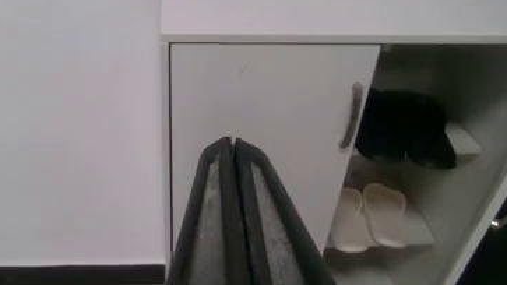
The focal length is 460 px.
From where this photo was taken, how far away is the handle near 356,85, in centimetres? ~49.9 cm
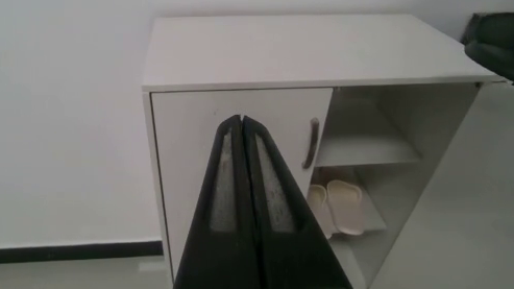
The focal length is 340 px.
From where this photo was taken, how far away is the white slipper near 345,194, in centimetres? ~75.2 cm
